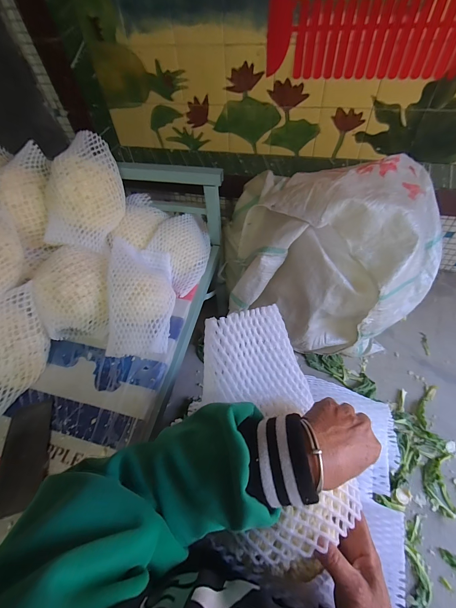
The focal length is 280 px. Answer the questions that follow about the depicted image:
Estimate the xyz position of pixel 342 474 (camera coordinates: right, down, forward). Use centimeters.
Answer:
(10.3, 15.4, 25.4)

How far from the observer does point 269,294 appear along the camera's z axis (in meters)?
0.77

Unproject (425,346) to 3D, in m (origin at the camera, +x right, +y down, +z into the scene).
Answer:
(0.739, 0.159, 1.058)

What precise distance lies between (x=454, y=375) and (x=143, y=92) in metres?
1.44

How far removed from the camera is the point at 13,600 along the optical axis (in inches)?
5.89

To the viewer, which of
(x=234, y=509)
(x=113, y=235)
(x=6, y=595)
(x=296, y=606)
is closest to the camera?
(x=6, y=595)

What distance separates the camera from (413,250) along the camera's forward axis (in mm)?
650

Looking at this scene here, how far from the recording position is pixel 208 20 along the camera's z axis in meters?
0.78

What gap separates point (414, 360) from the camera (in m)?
1.02

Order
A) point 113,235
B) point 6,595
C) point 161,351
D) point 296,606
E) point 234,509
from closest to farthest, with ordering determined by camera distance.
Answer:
1. point 6,595
2. point 234,509
3. point 296,606
4. point 161,351
5. point 113,235

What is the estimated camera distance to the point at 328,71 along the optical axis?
809mm

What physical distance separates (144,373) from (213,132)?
0.88 metres

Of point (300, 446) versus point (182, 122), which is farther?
point (182, 122)

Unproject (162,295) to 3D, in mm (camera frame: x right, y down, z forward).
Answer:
(-145, -19, 628)

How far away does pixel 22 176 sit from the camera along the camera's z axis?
0.61 metres

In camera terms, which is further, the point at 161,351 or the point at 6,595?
the point at 161,351

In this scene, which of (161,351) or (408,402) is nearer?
(161,351)

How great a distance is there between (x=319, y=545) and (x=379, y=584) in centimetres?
6.7

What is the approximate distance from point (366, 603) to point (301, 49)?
1.12 m

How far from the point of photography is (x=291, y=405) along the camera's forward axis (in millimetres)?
372

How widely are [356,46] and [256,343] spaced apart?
890 mm

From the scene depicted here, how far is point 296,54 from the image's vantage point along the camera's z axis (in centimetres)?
79.6

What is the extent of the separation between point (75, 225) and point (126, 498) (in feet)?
1.90
